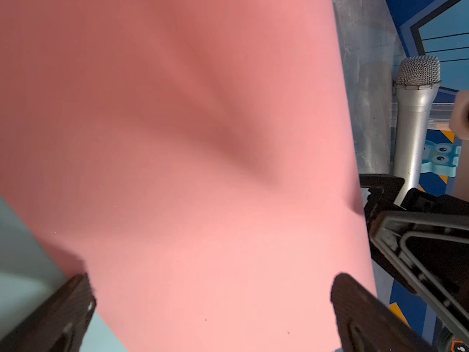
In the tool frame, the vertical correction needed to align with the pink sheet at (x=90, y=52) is 0.074 meters up.
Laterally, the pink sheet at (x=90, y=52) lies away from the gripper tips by 0.043 meters left.
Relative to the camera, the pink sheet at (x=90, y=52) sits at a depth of 0.090 meters.
